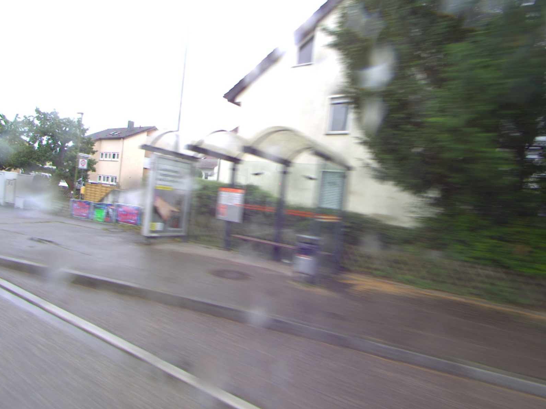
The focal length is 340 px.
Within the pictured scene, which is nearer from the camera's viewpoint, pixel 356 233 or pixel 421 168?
pixel 421 168

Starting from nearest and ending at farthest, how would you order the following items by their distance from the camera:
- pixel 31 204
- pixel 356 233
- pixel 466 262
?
1. pixel 466 262
2. pixel 356 233
3. pixel 31 204

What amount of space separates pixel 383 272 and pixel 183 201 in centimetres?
543

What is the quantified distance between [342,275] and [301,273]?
1740 millimetres

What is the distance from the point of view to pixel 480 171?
4.94 m

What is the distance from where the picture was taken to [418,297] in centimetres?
614

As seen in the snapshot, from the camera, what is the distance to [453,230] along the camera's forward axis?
6670 millimetres

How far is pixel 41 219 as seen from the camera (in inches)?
456

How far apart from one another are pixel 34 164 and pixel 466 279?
3529 cm

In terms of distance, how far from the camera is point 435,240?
23.0 feet

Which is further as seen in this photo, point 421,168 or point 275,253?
point 275,253

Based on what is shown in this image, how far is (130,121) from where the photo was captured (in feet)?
140

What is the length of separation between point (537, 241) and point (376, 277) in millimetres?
2786

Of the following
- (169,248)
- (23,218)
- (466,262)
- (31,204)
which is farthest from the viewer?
(31,204)

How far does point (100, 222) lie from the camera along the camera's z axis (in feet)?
40.0

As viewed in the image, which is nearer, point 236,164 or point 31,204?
point 236,164

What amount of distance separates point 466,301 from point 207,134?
592 centimetres

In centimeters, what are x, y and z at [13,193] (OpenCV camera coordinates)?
(-1152, -47, 1470)

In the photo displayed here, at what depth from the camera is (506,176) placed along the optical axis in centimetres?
616

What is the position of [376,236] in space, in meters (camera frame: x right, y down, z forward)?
(2.27, 0.69, 7.52)

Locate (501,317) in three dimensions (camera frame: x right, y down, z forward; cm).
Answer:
(363, 173, 545)

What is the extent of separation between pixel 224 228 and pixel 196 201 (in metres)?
1.43

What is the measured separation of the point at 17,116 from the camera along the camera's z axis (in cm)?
3329
